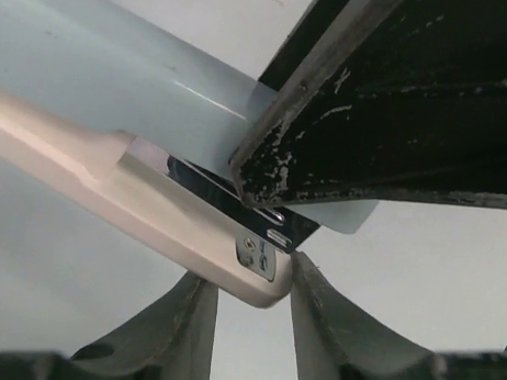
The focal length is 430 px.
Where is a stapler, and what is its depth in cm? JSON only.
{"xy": [106, 108], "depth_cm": 9.2}
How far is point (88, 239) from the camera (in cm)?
22.9
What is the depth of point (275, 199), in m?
0.089
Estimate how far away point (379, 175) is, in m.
0.081
